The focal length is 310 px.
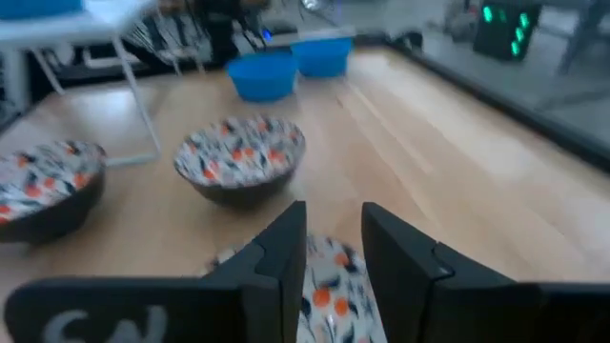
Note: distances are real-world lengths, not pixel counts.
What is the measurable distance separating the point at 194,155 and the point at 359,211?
17.0 centimetres

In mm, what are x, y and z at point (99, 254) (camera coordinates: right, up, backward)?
(-183, -73, -272)

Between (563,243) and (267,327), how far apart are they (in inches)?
11.55

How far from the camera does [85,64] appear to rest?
2.328 feet

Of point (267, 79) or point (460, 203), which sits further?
point (267, 79)

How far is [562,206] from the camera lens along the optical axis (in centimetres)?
27.9

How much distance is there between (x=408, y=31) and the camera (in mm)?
720

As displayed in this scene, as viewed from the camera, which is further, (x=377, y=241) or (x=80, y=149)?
(x=80, y=149)

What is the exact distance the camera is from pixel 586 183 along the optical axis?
30.3 cm

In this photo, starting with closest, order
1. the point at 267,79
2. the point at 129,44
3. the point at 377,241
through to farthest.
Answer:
1. the point at 377,241
2. the point at 267,79
3. the point at 129,44

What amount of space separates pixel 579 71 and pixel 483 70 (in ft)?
2.248

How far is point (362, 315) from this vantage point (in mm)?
179

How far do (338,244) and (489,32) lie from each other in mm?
3225

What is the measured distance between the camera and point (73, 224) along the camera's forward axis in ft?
0.919

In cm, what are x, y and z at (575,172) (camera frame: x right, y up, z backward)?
(28.0, 0.0, -31.8)

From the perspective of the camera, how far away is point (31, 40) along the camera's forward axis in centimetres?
29.4

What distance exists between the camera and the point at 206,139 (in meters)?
0.323

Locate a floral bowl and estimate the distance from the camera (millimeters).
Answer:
(324, 286), 189 millimeters
